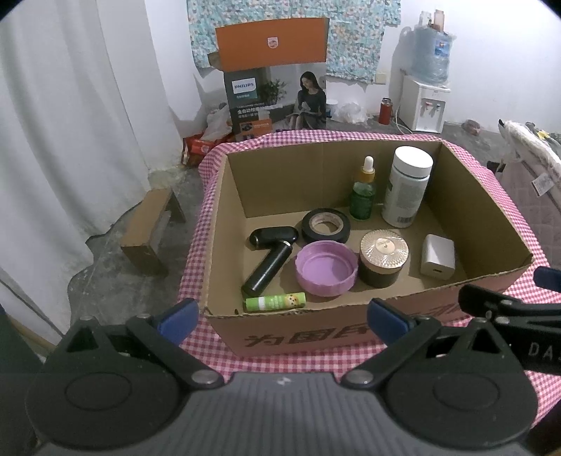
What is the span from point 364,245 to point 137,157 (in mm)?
1367

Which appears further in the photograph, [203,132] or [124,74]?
[203,132]

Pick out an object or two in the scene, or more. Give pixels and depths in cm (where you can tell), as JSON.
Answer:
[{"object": "gold-topped jar", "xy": [384, 255], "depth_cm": 27.7}, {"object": "purple lid", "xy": [325, 268], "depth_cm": 32.0}, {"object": "green dropper bottle", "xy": [363, 191], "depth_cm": 33.5}, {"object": "green tube", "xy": [275, 301], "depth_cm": 28.2}, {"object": "open cardboard box", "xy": [297, 337], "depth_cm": 20.9}, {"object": "water dispenser", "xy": [425, 101]}]

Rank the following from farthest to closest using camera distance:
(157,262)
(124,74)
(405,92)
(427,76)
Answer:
1. (405,92)
2. (427,76)
3. (124,74)
4. (157,262)

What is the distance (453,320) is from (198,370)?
0.299m

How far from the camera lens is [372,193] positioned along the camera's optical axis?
335mm

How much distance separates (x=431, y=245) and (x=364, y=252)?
10.0cm

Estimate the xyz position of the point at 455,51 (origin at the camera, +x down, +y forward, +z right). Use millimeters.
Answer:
(-1362, 1201, 1244)

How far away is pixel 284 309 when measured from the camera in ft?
0.928

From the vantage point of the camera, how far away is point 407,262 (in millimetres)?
317

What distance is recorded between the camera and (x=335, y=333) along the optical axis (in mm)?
211

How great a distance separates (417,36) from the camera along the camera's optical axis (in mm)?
1126

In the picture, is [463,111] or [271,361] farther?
[463,111]

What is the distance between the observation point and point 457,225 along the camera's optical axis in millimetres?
311

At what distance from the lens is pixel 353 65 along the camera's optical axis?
1427mm

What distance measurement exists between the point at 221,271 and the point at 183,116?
1433 millimetres

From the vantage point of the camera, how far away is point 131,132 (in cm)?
117.4

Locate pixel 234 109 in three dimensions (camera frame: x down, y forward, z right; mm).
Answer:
(-584, 1049, -219)
